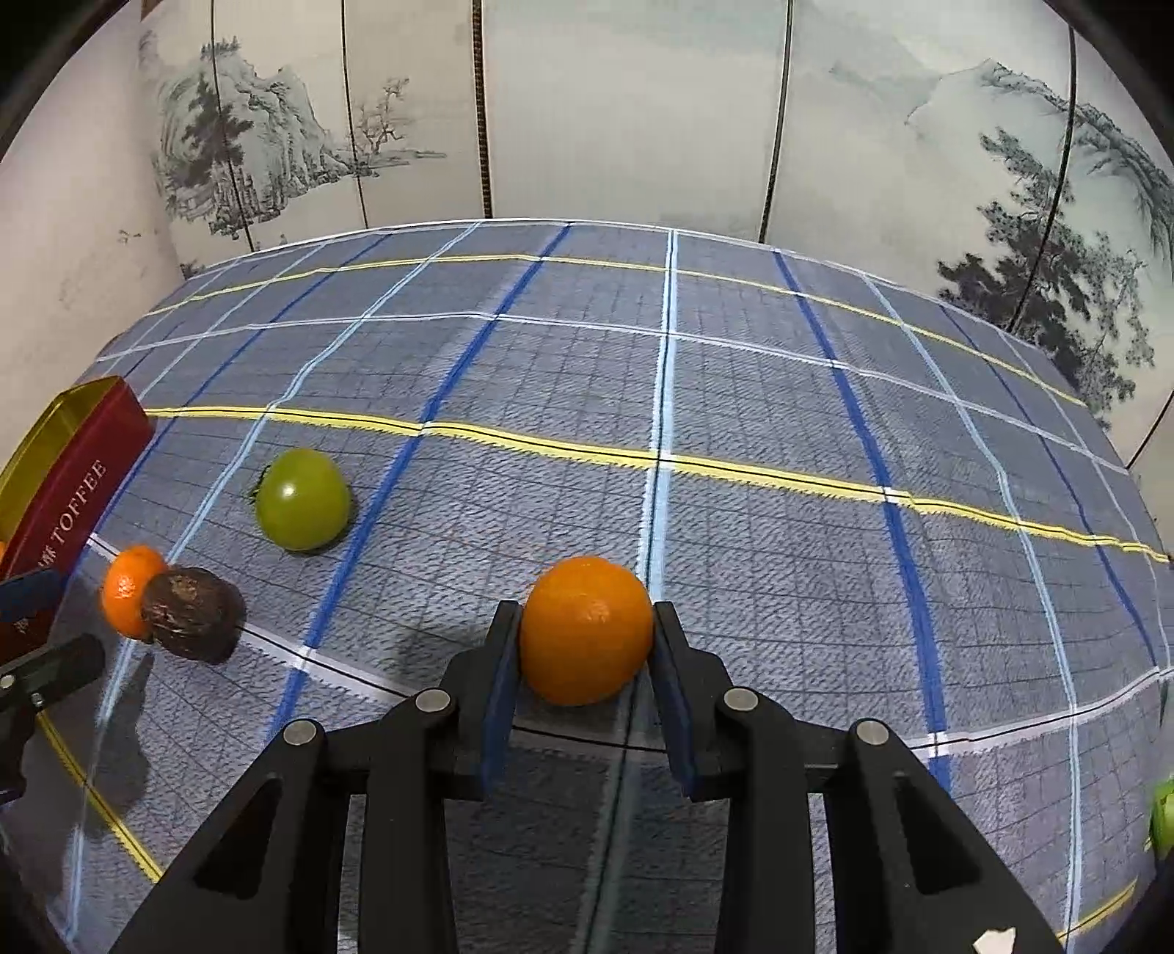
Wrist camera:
**Question:** How far back from the lens is the smooth orange fruit located at (585, 637)?
**Answer:** 9.8cm

**Question:** Jaw opening for the smooth orange fruit located at (585, 637)?
**Answer:** 3.2cm

**Question:** Kindly provide the distance between the smooth orange fruit located at (585, 637) and the green fruit located at (303, 501).
**Answer:** 10.5cm

